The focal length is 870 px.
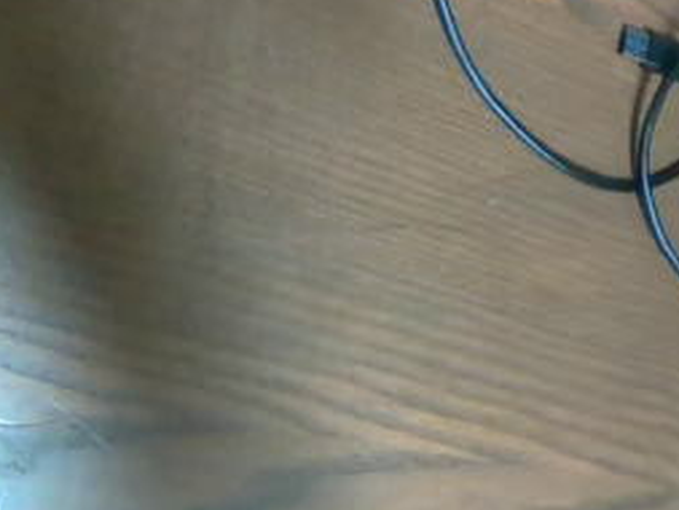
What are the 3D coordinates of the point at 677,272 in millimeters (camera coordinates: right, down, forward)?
(147, 7, 376)

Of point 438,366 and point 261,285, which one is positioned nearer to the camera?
point 261,285

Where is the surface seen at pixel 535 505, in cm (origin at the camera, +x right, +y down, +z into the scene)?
(7.8, 10.0, 35.5)

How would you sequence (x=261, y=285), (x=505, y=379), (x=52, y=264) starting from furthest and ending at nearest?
1. (x=505, y=379)
2. (x=261, y=285)
3. (x=52, y=264)

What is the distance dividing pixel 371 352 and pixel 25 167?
134 millimetres

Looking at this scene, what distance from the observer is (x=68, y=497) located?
0.915ft

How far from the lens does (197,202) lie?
28.7 cm

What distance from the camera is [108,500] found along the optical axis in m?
0.284

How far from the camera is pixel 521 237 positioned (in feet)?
1.124

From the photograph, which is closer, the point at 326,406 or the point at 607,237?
the point at 326,406

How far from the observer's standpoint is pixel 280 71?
0.295m

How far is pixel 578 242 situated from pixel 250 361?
0.144 meters

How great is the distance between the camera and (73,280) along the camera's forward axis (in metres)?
0.274

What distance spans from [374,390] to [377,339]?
0.061ft

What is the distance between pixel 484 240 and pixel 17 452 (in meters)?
0.178

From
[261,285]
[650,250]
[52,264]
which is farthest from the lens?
[650,250]

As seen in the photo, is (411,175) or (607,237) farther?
(607,237)

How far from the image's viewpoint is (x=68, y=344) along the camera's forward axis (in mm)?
275

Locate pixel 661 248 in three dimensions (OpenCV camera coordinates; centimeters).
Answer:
(13.8, -0.3, 37.0)

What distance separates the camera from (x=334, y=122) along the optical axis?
30.5 centimetres

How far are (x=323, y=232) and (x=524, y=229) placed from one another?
3.38 inches

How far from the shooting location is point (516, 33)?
334mm

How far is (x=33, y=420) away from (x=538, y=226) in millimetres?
197
